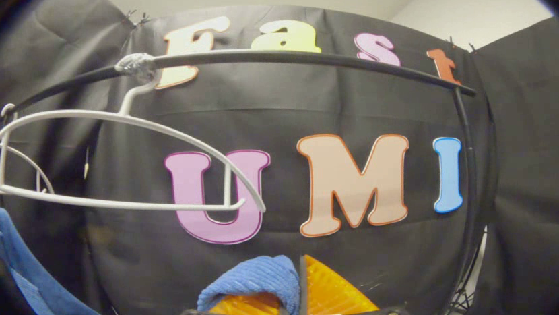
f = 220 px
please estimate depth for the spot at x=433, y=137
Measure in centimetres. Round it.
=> Around 62 cm
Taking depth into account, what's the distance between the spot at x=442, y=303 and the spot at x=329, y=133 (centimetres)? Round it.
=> Around 96 cm
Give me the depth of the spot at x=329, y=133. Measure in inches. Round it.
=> Around 23 in
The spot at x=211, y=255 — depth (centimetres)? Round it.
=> Around 52 cm
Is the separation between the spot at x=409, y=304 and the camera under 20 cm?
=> Nope
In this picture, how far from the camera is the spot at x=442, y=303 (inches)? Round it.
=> Around 20 in
